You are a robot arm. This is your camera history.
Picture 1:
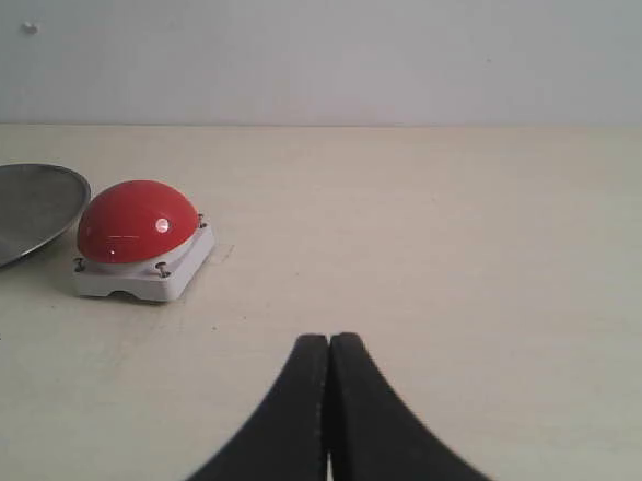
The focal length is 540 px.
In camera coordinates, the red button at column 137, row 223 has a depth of 0.40 meters.
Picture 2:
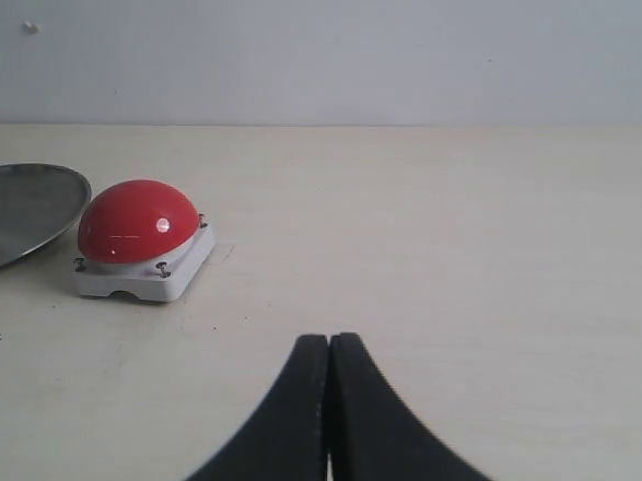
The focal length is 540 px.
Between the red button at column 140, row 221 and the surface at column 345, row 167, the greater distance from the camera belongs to the surface at column 345, row 167.
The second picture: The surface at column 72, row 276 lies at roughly 0.45 meters from the camera.
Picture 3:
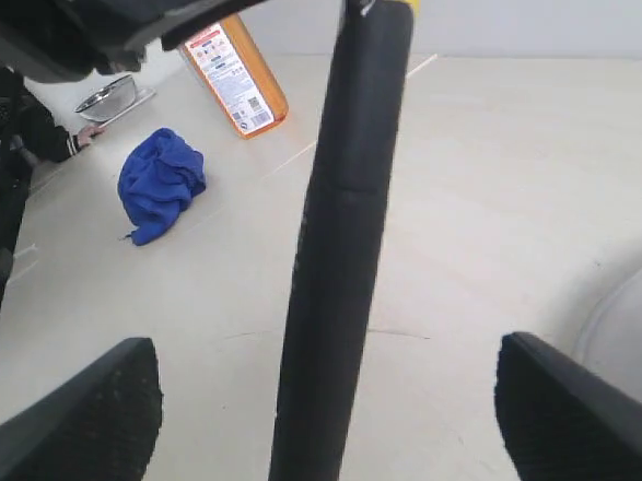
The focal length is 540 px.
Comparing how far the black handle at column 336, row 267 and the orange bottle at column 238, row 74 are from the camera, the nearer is the black handle.
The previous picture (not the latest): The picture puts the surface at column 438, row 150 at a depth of 0.62 meters.
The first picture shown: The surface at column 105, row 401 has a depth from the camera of 0.34 meters.
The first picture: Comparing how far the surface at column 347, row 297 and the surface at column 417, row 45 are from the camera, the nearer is the surface at column 347, row 297.
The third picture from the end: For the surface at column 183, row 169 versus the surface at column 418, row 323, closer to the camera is the surface at column 418, row 323.
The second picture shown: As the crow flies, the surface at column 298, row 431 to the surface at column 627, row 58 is 0.66 meters.
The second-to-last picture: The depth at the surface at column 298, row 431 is 0.08 meters.
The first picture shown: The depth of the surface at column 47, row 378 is 0.36 meters.
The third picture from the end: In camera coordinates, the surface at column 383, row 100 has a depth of 0.66 meters.
